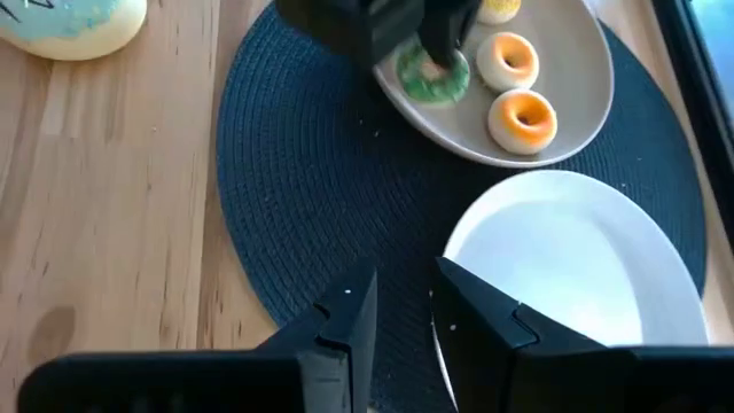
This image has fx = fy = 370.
Prompt: Along the viewing direction, how far away is the white plate at pixel (x=556, y=23)? Answer in a sentence.
Response: I'd say 29.7 centimeters.

Prompt: Along the viewing direction, how far away is the white-iced donut at pixel (x=508, y=64)? Answer in a sentence.
Response: I'd say 27.6 centimeters.

Prompt: Tell me how wide the white-iced donut at pixel (x=508, y=64) is. Tell me briefly.
Response: Probably around 4.6 centimeters.

